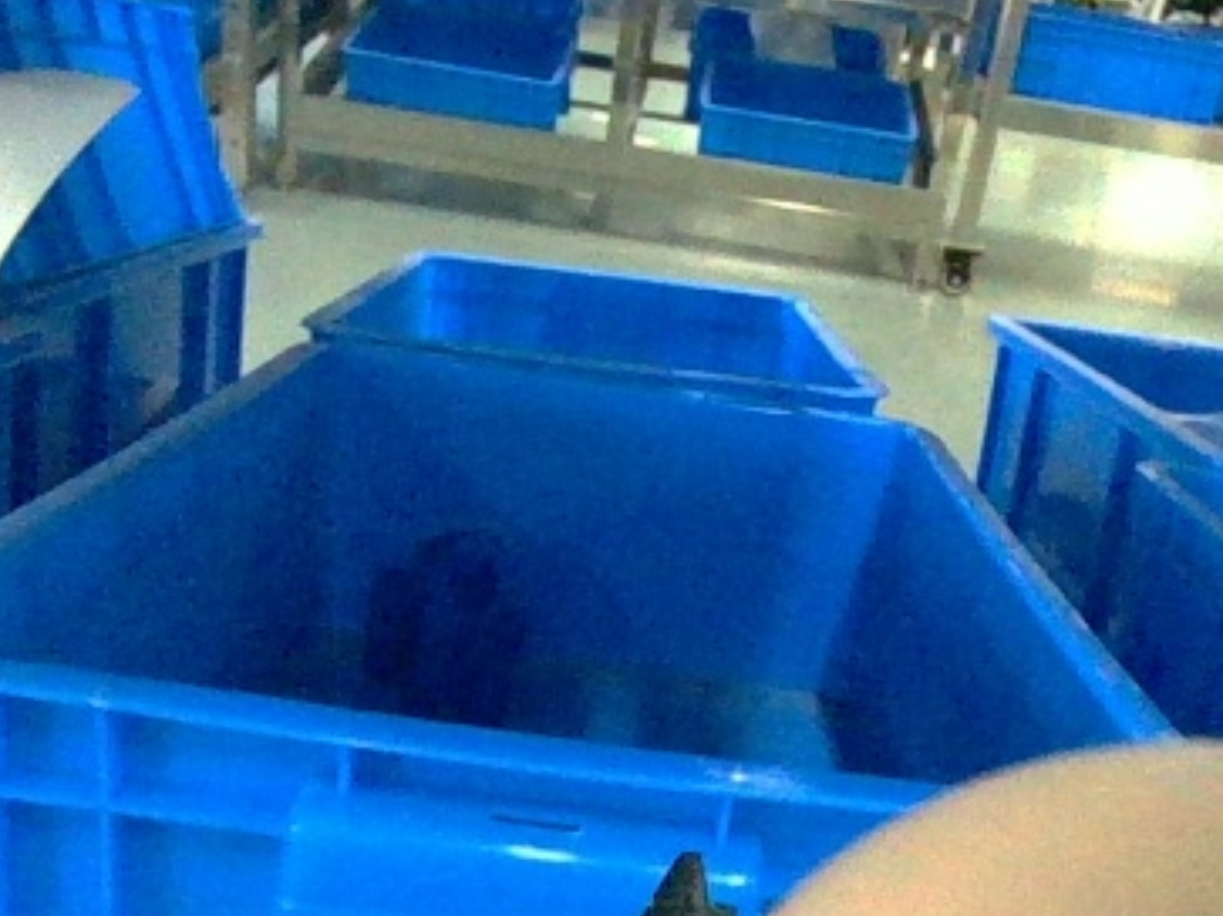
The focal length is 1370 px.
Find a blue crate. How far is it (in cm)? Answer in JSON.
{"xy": [581, 324], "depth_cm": 108.7}
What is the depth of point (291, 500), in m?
0.64
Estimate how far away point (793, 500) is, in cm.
72.7
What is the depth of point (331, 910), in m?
0.29
